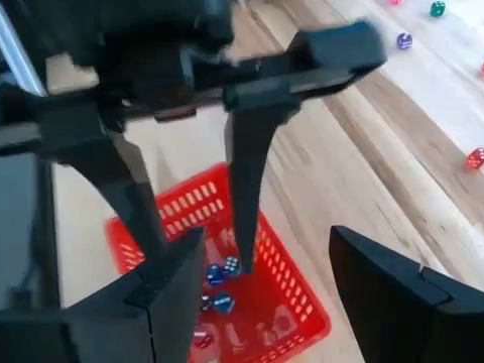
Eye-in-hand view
If a detector's box for the purple die at column 403, row 40 landed squarely on the red die at column 480, row 155, is the box displaced to the left or right of where it belongs?
Answer: right
Which of the two gets the larger horizontal pixel coordinate, the purple die at column 403, row 40 or the dice at column 225, row 301?
Answer: the purple die
Someone behind the camera is looking at the dice at column 225, row 301. Which way should they turn their head to see the red die at column 480, row 155, left or right?
Answer: right
Suppose a leash fixed at the camera lets a toy go as far as the dice at column 225, row 301 at most. Could the toy get to the purple die at column 403, row 40?
Answer: no
